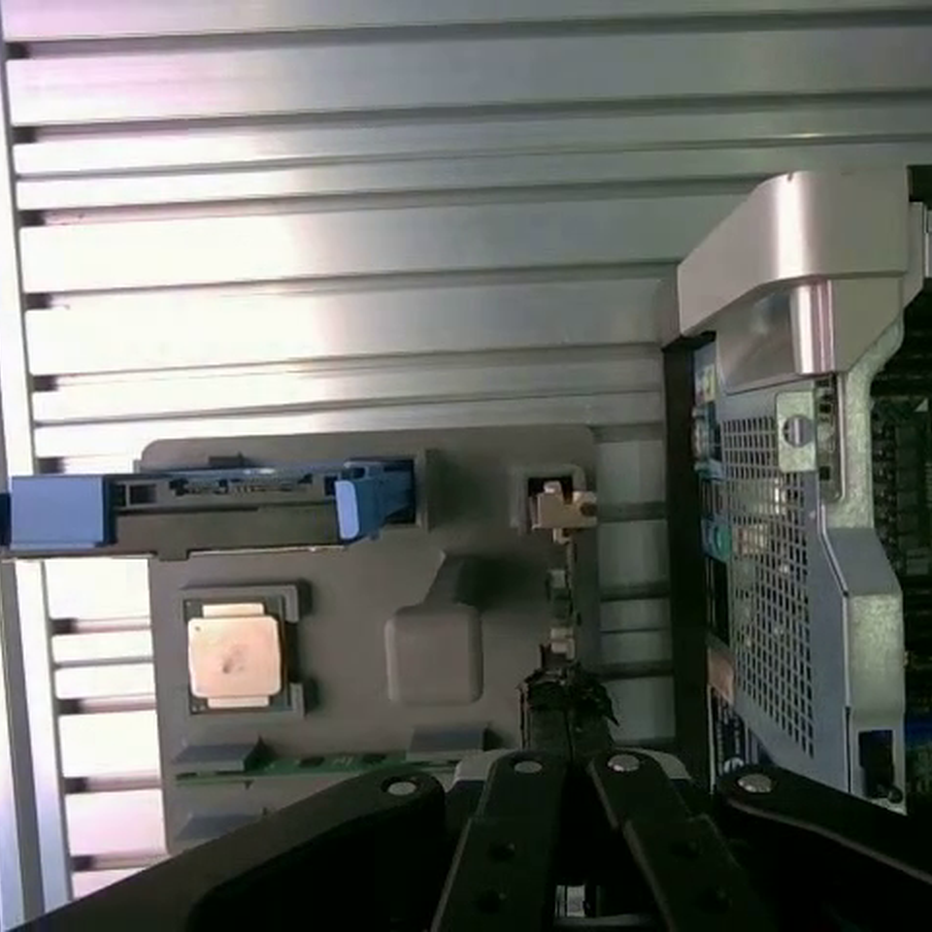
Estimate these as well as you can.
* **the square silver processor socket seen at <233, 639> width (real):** 4.3 centimeters
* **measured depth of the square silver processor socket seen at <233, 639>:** 35.3 centimeters
